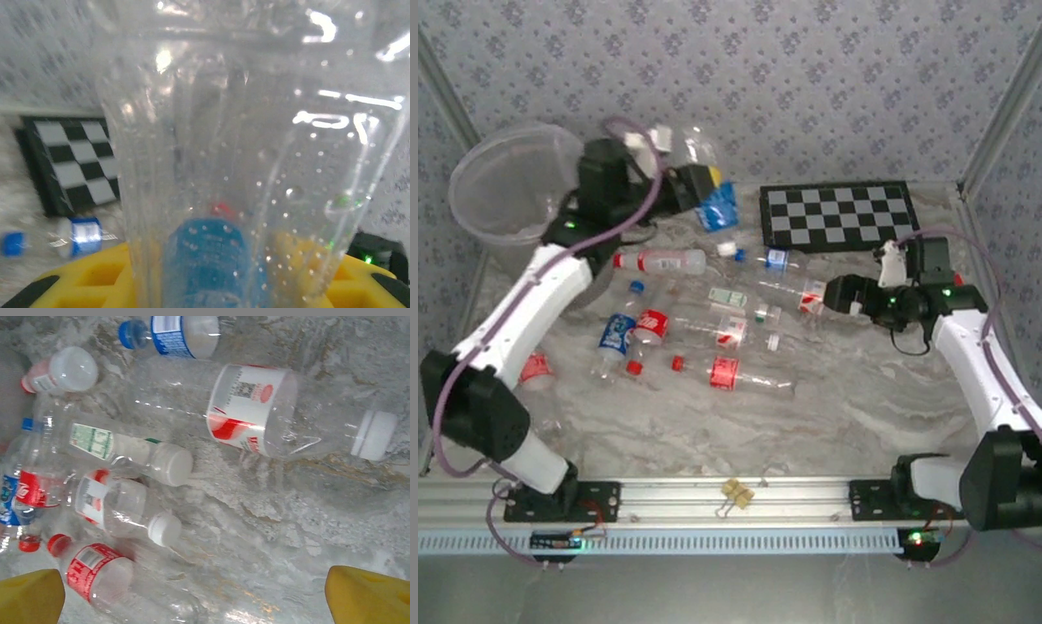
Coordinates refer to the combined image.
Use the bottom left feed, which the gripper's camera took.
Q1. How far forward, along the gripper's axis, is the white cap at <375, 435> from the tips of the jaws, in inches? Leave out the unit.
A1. 3.7

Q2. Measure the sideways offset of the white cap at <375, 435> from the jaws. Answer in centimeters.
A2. 11.5 right

